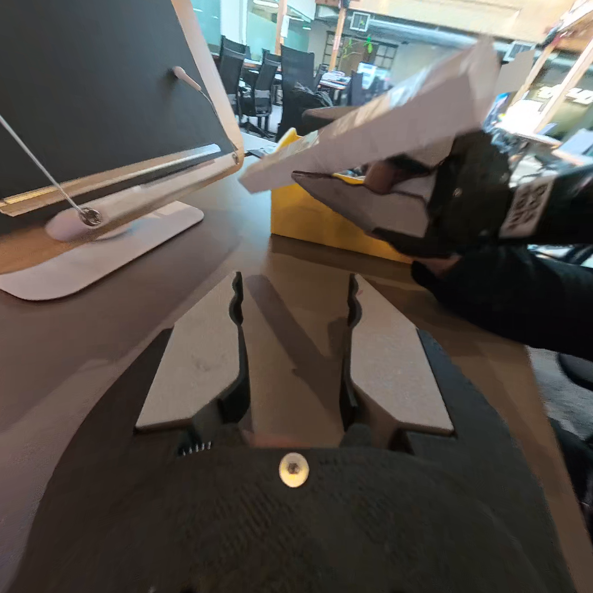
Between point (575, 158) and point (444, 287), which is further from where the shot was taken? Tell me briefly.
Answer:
Point (575, 158), I'd say.
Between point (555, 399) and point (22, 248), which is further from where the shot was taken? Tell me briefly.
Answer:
Point (555, 399), I'd say.
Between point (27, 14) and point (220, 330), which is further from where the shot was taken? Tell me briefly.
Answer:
Point (27, 14), I'd say.
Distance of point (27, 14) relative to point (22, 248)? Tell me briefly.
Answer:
About 14.4 cm, straight-line.
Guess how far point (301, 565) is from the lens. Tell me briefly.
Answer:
Estimated at 3.9 cm.
